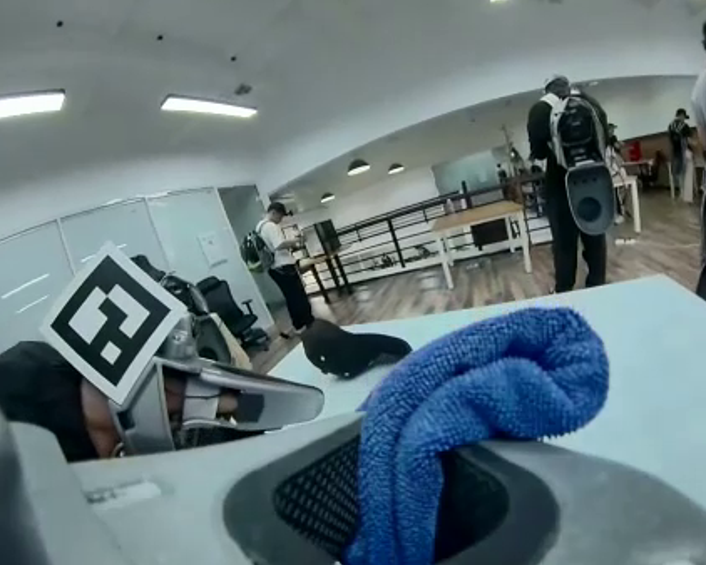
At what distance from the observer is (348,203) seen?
4965mm

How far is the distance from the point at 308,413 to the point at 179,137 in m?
4.449

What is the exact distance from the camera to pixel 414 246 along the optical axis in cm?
404.0

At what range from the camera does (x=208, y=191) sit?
11.464 feet

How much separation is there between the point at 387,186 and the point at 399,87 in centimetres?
188.7

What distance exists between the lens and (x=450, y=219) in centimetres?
278.6

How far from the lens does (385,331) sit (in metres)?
0.746

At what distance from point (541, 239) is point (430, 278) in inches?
65.83

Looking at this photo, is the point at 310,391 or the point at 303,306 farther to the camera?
the point at 303,306

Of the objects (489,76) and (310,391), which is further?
(489,76)

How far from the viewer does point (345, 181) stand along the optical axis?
4.807m

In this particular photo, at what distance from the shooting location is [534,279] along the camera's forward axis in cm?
207.5

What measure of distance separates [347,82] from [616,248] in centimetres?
418.2

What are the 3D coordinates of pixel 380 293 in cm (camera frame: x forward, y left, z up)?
(351.0, -38.2, -15.3)

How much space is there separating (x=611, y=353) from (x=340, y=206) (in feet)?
16.732

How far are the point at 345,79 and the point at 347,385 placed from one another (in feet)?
13.412

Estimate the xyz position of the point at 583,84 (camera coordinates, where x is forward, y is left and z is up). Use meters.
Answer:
(1.959, -2.892, 2.702)

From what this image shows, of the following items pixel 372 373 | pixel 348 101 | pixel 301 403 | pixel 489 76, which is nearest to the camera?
pixel 301 403

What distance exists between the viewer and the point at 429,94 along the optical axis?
2.838 meters

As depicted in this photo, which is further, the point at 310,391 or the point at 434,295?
the point at 434,295

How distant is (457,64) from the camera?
252.0 cm

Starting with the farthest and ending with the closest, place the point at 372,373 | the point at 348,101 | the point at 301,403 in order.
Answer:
the point at 348,101
the point at 372,373
the point at 301,403

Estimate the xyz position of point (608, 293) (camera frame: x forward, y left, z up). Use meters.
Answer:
(0.433, -0.624, -0.026)
